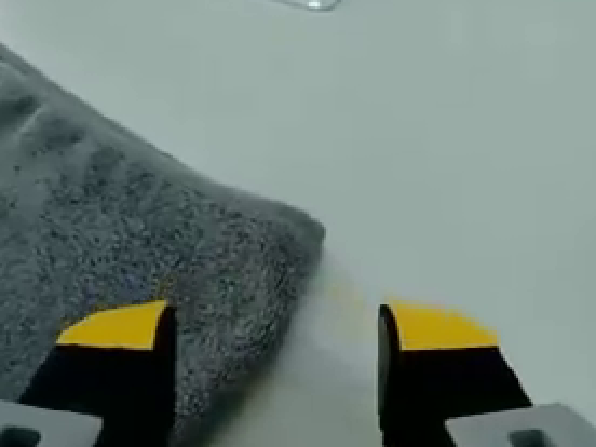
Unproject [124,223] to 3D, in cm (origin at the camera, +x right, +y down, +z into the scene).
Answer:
(-7.5, 0.2, 18.9)

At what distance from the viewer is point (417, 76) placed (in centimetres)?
22.9

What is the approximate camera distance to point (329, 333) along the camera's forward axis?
16.6cm

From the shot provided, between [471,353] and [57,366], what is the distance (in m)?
0.081

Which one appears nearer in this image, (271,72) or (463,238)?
(463,238)

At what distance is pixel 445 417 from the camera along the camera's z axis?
0.071m

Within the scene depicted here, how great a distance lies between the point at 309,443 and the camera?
0.479 ft

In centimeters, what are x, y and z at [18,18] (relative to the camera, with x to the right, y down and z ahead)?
(-22.6, -15.2, 28.7)

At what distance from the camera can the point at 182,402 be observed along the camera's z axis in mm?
154

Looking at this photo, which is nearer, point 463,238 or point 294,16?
point 463,238

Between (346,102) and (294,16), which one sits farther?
(294,16)

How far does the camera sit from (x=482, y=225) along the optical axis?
0.603ft

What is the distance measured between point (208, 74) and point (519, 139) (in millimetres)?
169

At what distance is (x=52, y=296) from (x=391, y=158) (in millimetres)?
161

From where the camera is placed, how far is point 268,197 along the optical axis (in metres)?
0.197

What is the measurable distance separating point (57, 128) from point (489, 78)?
23.9 centimetres

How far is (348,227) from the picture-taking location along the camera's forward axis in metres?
0.188

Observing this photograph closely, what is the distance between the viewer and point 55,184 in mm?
201

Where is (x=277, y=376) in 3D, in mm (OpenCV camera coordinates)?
(-6, 56, 158)

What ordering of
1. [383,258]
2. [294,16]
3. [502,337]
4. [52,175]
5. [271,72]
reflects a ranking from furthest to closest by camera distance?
[294,16]
[271,72]
[52,175]
[383,258]
[502,337]

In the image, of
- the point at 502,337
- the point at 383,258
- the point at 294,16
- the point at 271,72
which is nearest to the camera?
the point at 502,337

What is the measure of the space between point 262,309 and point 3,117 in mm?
193

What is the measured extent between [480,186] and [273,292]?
101 millimetres
